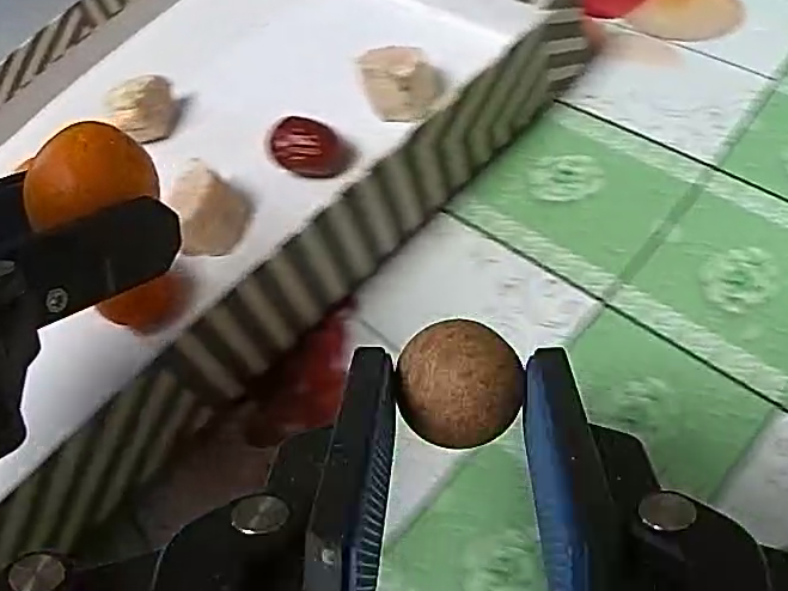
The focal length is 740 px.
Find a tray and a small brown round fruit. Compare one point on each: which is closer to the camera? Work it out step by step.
Tray: at (256, 7), depth ≈ 35.0 cm
Small brown round fruit: at (462, 381), depth ≈ 11.3 cm
Compare the depths: 11.3 < 35.0
Answer: small brown round fruit
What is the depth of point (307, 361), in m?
0.217
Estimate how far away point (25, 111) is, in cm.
33.2
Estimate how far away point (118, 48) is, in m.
0.357
